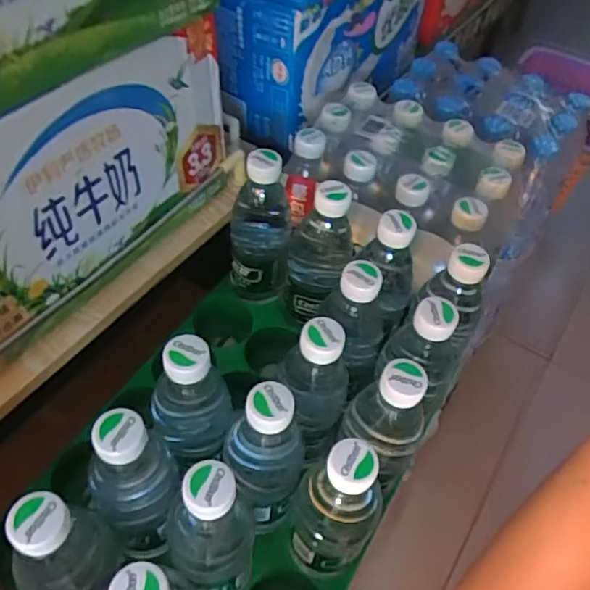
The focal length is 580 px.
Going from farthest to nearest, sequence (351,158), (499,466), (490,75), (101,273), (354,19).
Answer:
(499,466) → (490,75) → (354,19) → (351,158) → (101,273)

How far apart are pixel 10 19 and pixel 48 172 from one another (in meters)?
0.109

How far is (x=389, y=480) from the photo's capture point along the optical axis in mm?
506

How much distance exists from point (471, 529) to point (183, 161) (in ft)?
4.652

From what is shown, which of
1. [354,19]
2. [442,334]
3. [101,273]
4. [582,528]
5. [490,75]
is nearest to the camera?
[582,528]

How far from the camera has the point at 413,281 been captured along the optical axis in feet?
1.976

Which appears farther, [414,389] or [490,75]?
[490,75]

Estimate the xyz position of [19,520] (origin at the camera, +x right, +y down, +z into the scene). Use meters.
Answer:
(-0.155, 0.127, 0.325)

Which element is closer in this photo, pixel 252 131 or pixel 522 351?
pixel 252 131

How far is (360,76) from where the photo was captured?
30.80 inches

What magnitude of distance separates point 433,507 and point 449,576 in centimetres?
18.3

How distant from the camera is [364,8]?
0.690m

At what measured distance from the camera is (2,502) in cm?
70.3

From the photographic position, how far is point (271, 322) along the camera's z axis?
0.657 meters

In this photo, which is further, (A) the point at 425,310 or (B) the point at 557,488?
(A) the point at 425,310

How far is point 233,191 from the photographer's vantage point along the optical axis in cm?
64.8

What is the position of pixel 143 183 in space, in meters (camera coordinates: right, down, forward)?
(-0.138, -0.102, 0.524)

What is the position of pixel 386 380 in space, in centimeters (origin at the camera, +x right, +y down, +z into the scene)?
(6.5, 6.1, 40.7)

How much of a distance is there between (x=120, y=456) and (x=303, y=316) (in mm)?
306

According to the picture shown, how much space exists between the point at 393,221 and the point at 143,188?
0.228 metres

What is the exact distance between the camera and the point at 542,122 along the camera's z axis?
707 mm

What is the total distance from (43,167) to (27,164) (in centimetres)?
1.4

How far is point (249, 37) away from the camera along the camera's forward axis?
0.647 metres
